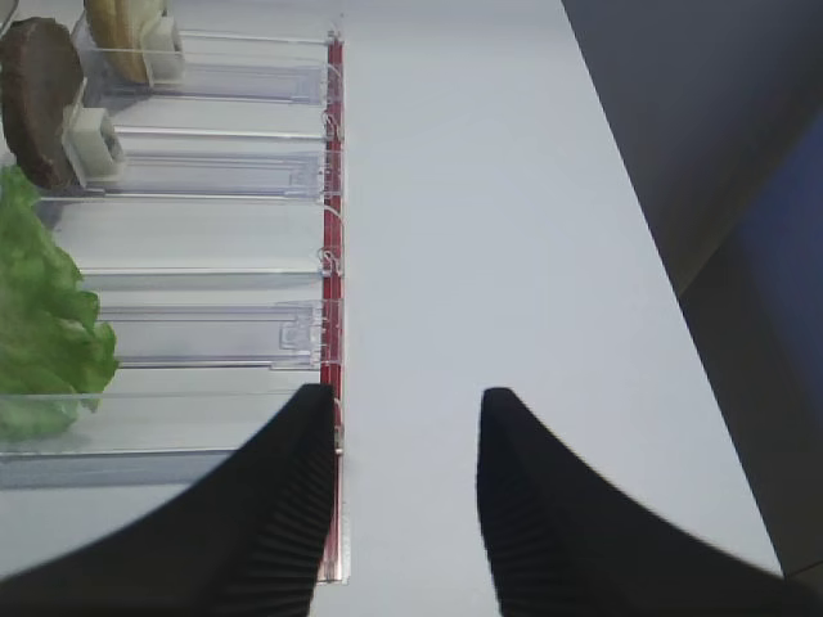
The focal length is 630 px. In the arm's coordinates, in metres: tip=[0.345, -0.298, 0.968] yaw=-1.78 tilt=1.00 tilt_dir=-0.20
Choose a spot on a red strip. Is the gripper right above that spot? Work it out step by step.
Red strip: at (333, 259)
Spot straight below the gripper: (416, 592)
Gap right in the image ≈ -0.048 m
Gap up in the image ≈ 0.176 m
Image right, in the arm's axes = (cos(yaw), sin(yaw)) = (cos(-1.78), sin(-1.78)) = (-0.208, -0.978)
Image up, in the arm's axes = (-sin(yaw), cos(yaw)) = (0.978, -0.208)
Move = gap right × image right + gap up × image up = -0.048 × (-0.208, -0.978) + 0.176 × (0.978, -0.208) = (0.182, 0.010) m
Goal = tip + move = (0.345, -0.298) + (0.182, 0.010) = (0.527, -0.288) m
Length of the move = √(0.182² + 0.010²) = 0.182 m
Lined up (within 0.02 m)? 0.182 ≥ 0.02, so no
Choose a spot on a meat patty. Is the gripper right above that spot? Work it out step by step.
Meat patty: at (39, 95)
Spot straight below the gripper: (416, 592)
Gap right in the image ≈ -0.185 m
Gap up in the image ≈ 0.209 m
Image right, in the arm's axes = (cos(yaw), sin(yaw)) = (cos(-1.78), sin(-1.78)) = (-0.208, -0.978)
Image up, in the arm's axes = (-sin(yaw), cos(yaw)) = (0.978, -0.208)
Move = gap right × image right + gap up × image up = -0.185 × (-0.208, -0.978) + 0.209 × (0.978, -0.208) = (0.243, 0.137) m
Goal = tip + move = (0.345, -0.298) + (0.243, 0.137) = (0.588, -0.161) m
Length of the move = √(0.243² + 0.137²) = 0.279 m
Lined up (within 0.02 m)? 0.279 ≥ 0.02, so no
